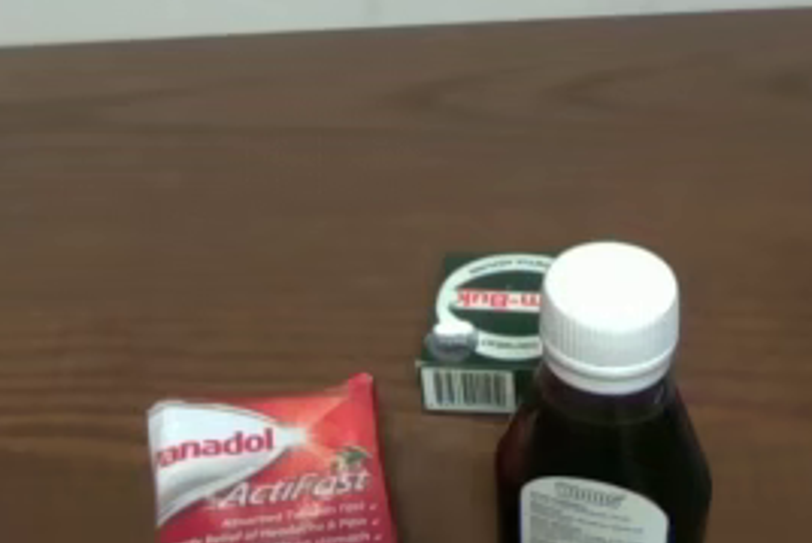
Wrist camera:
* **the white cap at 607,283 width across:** 2.9 centimeters.
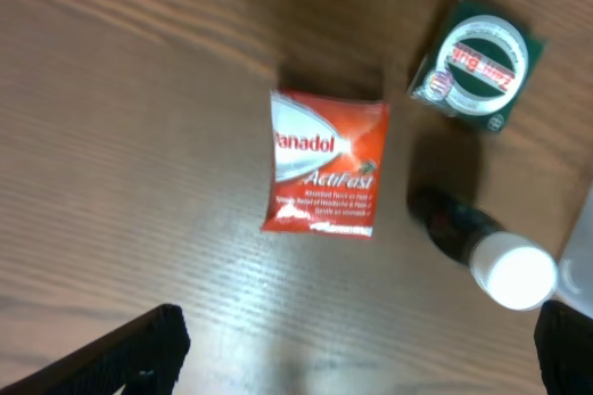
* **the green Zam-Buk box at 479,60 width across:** 6.1 centimeters.
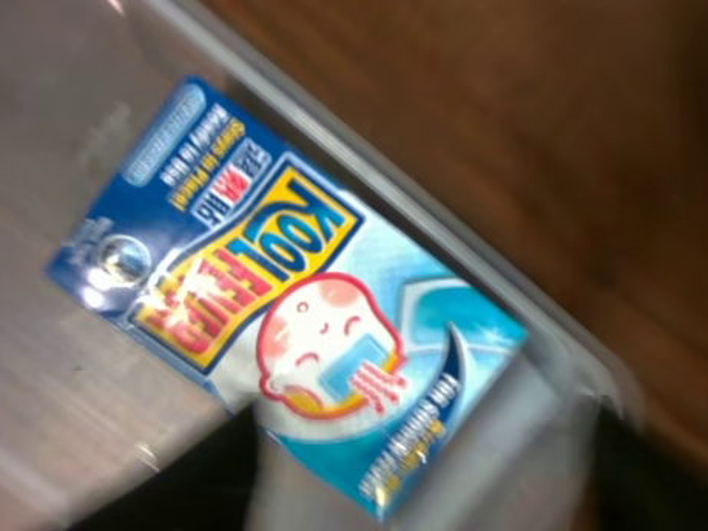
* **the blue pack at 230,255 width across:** 10.1 centimeters.
